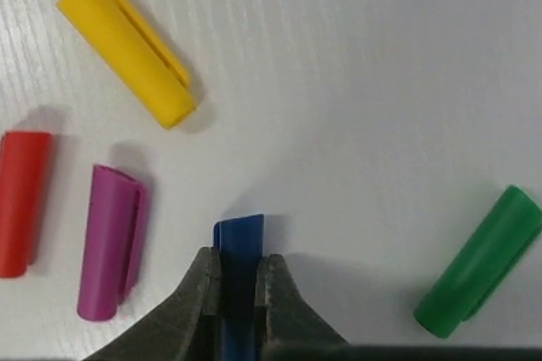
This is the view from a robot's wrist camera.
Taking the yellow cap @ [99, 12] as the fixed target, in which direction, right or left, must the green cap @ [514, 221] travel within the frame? left
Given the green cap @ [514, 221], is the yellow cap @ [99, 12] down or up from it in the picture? up
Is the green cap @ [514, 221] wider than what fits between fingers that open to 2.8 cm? no
